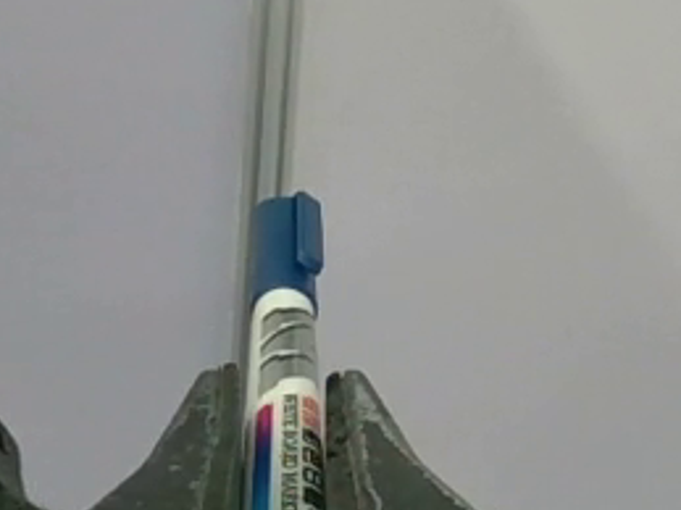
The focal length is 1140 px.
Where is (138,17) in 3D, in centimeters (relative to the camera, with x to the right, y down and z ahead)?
(-14.9, -17.5, 83.1)

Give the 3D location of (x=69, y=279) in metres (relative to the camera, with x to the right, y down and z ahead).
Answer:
(-0.194, 0.018, 0.807)

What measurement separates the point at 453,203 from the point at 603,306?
0.13 m

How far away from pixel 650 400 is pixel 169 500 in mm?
694

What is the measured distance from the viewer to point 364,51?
87.3cm

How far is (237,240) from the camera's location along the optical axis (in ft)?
3.07

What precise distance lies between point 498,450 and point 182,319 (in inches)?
10.50

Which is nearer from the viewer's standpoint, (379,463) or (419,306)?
(379,463)

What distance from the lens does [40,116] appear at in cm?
77.5

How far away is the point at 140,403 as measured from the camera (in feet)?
2.87

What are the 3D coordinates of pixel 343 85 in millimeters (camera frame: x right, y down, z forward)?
(1, -132, 888)

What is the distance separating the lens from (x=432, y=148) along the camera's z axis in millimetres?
842

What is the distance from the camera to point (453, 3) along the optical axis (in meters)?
0.82

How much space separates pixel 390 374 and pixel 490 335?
94 millimetres

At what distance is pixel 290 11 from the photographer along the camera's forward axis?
906mm

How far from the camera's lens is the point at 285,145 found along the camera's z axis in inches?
36.14

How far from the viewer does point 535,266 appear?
2.612 ft

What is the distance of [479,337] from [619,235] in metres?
0.13

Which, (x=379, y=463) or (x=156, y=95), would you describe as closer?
(x=379, y=463)

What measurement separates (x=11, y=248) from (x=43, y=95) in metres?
0.11
